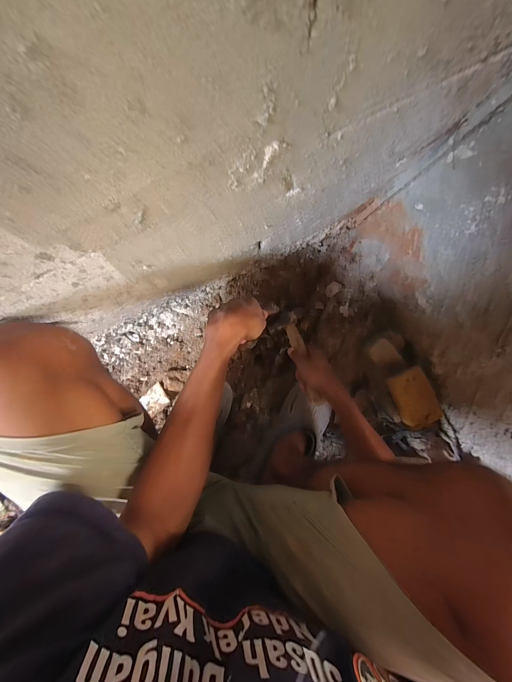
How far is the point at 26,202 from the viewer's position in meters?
0.131

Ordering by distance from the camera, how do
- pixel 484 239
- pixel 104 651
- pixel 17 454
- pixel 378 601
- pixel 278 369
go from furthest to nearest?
pixel 278 369, pixel 484 239, pixel 17 454, pixel 378 601, pixel 104 651

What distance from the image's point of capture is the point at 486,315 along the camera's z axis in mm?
413

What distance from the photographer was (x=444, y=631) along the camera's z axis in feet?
0.501

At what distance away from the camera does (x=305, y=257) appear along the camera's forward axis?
657 mm

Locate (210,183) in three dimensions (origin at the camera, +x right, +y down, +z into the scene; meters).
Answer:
(-0.034, -0.117, 0.191)

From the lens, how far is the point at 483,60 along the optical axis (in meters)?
0.202

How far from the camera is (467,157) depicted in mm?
342

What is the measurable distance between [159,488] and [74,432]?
4.42 inches

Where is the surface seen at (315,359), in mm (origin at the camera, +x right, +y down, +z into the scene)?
(129, 40, 551)

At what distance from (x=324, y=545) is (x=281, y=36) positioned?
0.363 metres

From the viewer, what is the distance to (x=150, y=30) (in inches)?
3.43

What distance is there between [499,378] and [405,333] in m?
0.226

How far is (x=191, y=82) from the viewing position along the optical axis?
11.1cm

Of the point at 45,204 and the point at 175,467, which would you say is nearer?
the point at 45,204

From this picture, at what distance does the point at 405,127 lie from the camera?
0.834 ft

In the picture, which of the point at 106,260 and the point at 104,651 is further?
the point at 106,260

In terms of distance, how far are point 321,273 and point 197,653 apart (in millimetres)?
673

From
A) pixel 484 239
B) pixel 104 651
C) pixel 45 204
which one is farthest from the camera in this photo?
pixel 484 239

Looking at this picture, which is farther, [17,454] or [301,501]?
[301,501]

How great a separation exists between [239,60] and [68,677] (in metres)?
0.323

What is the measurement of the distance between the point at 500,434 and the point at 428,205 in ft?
1.445

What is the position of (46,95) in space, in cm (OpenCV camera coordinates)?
(-7.5, -8.8, 9.1)
